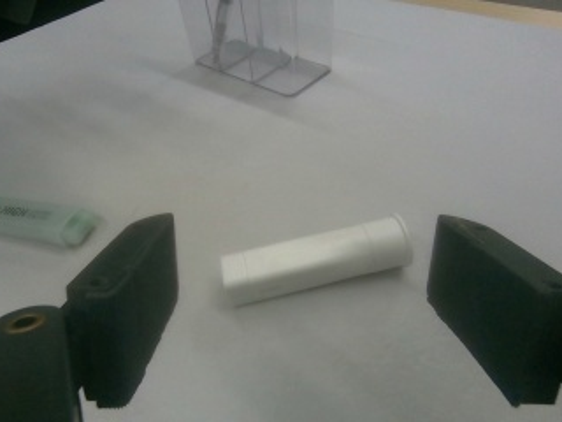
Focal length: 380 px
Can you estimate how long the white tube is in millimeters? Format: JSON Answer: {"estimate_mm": 88}
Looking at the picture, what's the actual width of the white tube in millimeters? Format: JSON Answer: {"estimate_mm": 24}
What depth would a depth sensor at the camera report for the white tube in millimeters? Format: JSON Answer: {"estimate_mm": 177}
